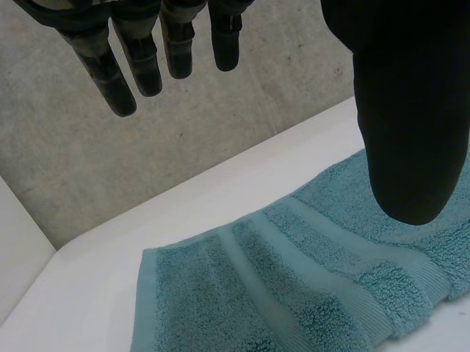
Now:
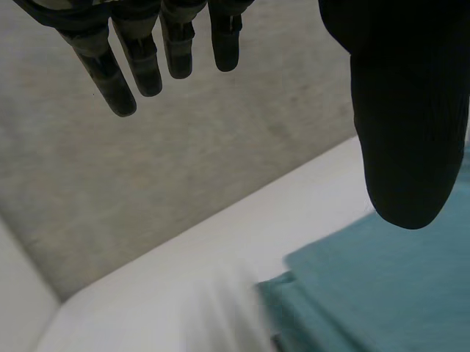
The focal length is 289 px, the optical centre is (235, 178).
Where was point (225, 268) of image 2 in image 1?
[210, 214]
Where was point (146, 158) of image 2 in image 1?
[138, 112]
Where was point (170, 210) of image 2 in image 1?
[162, 165]
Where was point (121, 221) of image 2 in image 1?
[113, 173]
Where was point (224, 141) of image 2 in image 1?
[216, 97]
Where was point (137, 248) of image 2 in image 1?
[129, 201]
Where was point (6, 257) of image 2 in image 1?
[1, 201]
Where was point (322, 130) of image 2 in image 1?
[316, 92]
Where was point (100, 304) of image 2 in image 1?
[92, 248]
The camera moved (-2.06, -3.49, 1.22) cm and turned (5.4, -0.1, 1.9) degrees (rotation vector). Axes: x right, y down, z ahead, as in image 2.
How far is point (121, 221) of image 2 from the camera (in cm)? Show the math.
Match in image 1: (113, 173)
Lens distortion: small
With the camera's turn undone = (113, 173) rotated by (-5.4, 0.1, -1.9) degrees = (114, 204)
Parallax in y = 204 − 221 = -17 px
Pixels from centre = 204 − 178 = 26 px
Depth = (focal length × move down − pixels from centre × move ahead) ÷ parallax = (289 × (-3.49) − 26 × 1.22) ÷ (-17) = (-1008.61 − 31.72) ÷ (-17) = -1040.33 ÷ (-17) = 61.2 cm
